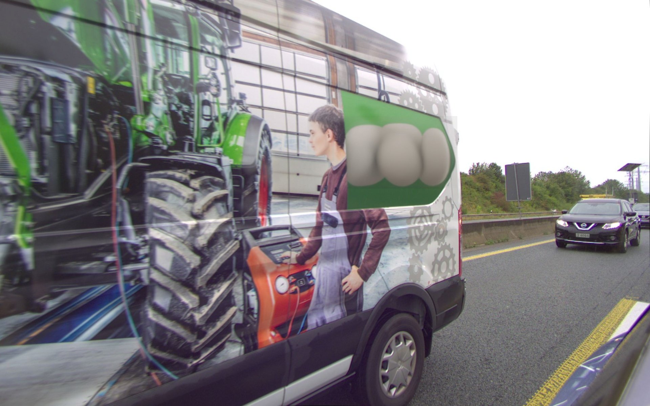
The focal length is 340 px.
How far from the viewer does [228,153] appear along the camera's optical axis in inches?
63.1

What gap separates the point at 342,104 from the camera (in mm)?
2076

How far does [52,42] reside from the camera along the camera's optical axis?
1.13 m

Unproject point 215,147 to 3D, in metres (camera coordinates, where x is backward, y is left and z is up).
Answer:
(-1.36, 0.43, 0.20)

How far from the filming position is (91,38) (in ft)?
4.01

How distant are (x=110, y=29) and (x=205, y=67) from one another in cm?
46

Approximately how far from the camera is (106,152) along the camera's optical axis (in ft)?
3.82

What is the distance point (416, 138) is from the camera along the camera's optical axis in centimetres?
259

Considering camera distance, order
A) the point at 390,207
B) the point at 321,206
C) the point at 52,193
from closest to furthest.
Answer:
the point at 52,193 < the point at 321,206 < the point at 390,207

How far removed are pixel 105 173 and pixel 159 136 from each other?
25 cm

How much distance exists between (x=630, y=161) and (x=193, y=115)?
2252 inches

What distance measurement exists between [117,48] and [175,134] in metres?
0.35

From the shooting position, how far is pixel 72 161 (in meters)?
1.12

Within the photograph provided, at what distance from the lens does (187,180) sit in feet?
4.35

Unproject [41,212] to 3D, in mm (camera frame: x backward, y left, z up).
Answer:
(-1046, 869, -40)

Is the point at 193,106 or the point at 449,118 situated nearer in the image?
the point at 193,106

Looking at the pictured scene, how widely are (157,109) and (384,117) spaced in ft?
4.89

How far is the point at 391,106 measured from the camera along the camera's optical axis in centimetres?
242

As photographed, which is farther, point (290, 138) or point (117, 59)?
point (290, 138)

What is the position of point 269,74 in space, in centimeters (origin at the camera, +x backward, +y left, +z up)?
(-153, 23, 55)

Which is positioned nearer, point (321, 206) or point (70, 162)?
point (70, 162)

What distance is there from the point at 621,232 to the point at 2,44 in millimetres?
13478

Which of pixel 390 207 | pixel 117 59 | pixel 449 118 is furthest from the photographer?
pixel 449 118
